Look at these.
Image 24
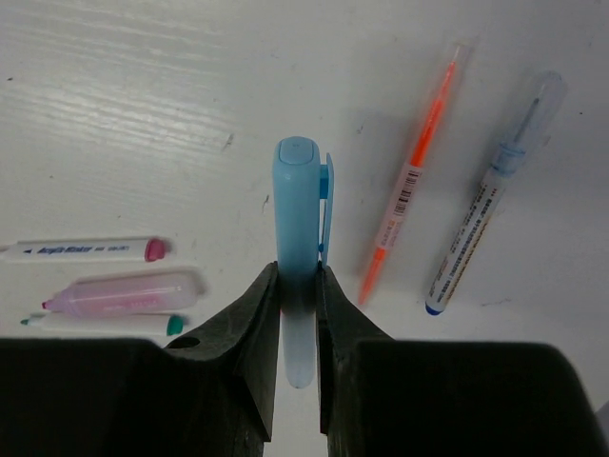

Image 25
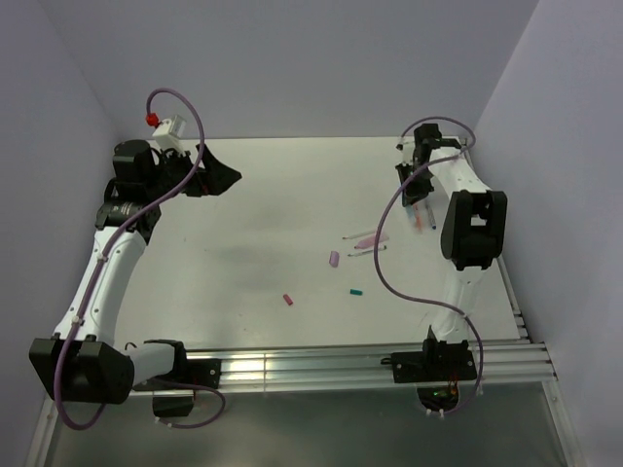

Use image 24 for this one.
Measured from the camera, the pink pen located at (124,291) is 8.9 inches away.
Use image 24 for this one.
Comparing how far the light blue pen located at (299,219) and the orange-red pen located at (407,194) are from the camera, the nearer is the light blue pen.
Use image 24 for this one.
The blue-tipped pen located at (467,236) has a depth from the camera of 7.6 inches.
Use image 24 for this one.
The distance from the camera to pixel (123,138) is 7.1 inches.
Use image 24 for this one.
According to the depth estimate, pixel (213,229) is 8.2 inches from the camera.
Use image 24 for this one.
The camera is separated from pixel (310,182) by 4.3 inches.
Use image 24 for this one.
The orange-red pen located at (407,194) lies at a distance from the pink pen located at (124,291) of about 6.9 inches.
